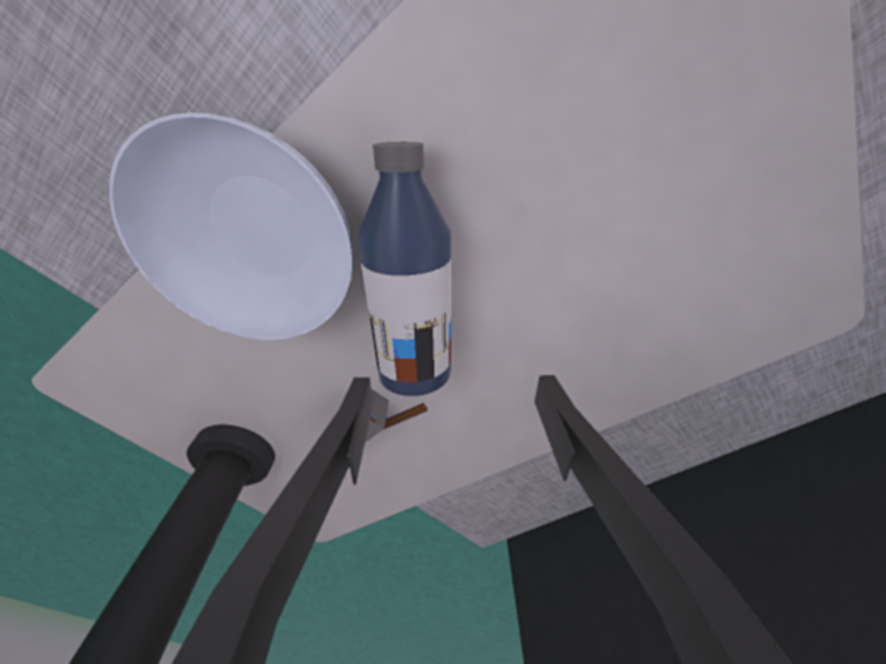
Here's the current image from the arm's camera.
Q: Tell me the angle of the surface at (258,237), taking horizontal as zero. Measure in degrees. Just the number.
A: 0
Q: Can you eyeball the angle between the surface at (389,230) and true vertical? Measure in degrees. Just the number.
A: 59
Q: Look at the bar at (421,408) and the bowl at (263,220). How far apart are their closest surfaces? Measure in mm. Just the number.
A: 145
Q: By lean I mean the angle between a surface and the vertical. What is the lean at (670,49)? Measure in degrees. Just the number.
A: 90
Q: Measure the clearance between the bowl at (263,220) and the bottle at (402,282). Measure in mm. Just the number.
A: 5
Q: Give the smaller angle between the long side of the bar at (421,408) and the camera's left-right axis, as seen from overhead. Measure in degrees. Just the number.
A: 31
